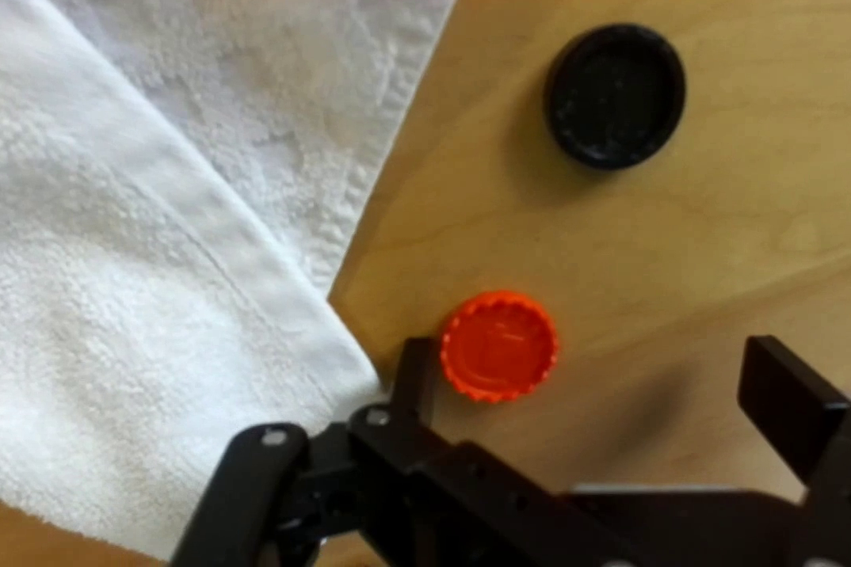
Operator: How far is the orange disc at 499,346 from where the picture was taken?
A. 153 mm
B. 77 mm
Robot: A. 153 mm
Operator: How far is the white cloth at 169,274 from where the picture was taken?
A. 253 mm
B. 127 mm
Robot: B. 127 mm
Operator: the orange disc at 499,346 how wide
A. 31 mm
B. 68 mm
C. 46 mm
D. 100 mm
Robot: A. 31 mm
